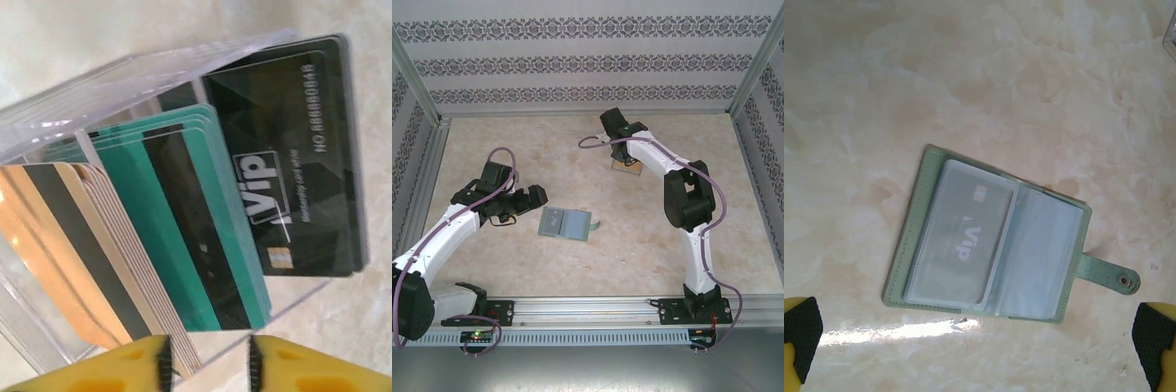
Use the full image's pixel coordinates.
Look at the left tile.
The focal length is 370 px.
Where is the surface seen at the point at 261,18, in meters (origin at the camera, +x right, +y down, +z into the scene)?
(0.031, -0.085, 0.180)

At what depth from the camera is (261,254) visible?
145 mm

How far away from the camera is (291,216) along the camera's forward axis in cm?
13.2

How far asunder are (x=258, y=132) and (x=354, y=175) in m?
0.034

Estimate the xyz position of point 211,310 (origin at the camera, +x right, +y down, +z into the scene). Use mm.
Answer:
(6, 43, 140)

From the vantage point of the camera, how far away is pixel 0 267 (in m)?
0.138

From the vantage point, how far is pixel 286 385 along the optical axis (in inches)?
2.53

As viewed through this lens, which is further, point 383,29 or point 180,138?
point 383,29

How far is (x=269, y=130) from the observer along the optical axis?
0.117 meters

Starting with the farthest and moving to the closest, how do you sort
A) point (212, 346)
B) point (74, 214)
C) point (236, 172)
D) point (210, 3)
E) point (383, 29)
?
point (383, 29) → point (212, 346) → point (210, 3) → point (236, 172) → point (74, 214)

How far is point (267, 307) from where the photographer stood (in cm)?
14.0

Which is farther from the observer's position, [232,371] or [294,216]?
[232,371]

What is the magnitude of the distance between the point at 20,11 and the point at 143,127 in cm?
6.1

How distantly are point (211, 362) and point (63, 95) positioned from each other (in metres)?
0.172

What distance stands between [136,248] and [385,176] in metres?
0.247

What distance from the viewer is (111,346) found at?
14.2cm

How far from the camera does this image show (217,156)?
4.25 inches
